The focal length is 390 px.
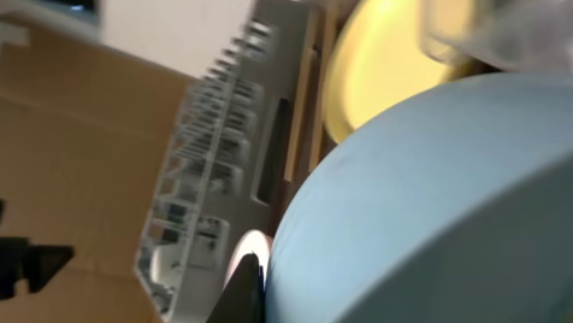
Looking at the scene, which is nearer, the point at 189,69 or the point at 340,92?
the point at 340,92

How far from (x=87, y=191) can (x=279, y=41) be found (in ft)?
2.43

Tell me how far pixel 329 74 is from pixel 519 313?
13.61 inches

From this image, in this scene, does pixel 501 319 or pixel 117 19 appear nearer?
pixel 501 319

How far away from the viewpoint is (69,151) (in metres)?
1.00

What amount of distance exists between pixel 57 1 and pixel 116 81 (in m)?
0.24

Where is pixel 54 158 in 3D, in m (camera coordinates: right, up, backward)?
(-0.605, 0.008, -0.984)

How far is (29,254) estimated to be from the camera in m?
0.50

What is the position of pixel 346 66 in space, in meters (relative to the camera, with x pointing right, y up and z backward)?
(0.064, 0.103, -0.423)

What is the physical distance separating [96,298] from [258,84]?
2.620 feet

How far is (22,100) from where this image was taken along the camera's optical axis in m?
0.96

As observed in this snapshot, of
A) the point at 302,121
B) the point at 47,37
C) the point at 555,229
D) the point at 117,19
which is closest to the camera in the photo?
the point at 555,229

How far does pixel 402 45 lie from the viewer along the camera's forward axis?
354 mm

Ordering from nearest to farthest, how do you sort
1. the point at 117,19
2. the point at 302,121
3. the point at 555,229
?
1. the point at 555,229
2. the point at 302,121
3. the point at 117,19

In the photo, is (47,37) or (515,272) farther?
(47,37)

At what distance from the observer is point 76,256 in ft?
3.24

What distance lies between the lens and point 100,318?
100.1cm

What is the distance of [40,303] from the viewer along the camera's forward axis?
0.94m

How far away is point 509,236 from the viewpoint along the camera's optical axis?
11.2 centimetres

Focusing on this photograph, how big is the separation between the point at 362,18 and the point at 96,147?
34.34 inches

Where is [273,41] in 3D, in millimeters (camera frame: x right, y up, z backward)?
(-18, 170, -547)

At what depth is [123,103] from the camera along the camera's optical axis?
1.08 m

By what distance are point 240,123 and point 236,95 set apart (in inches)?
1.49
